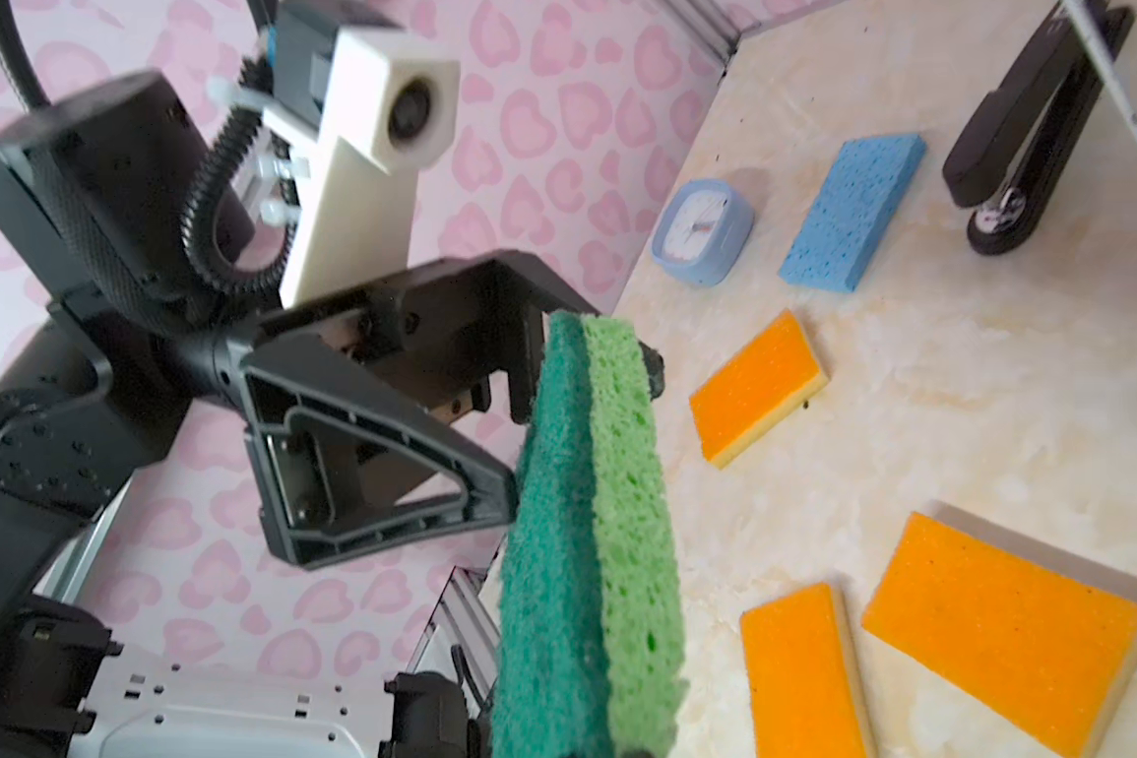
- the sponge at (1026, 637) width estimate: 6.6 cm
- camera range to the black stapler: 39.2 cm
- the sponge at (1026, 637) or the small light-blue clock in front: The sponge
